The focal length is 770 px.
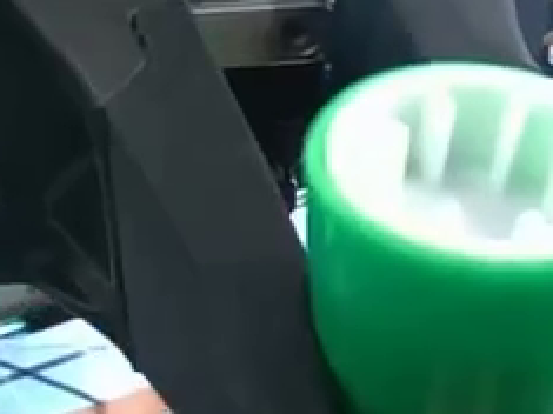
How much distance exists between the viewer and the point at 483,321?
0.157 ft

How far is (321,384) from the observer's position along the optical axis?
0.198ft

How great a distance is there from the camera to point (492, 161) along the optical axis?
0.180ft

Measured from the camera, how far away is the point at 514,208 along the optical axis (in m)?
0.05

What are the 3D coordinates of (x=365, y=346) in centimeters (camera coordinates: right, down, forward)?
(0.6, 1.0, 5.3)

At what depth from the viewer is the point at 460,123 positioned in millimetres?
56

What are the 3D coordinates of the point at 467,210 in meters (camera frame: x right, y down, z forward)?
(0.013, 0.000, 0.052)

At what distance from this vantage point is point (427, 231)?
0.158 ft

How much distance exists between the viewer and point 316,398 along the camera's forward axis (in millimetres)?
60

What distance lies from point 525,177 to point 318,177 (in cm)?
1.5

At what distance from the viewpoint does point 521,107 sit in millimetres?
55

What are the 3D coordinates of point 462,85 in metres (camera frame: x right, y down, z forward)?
(0.014, -0.009, 0.057)

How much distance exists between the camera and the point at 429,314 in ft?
0.16
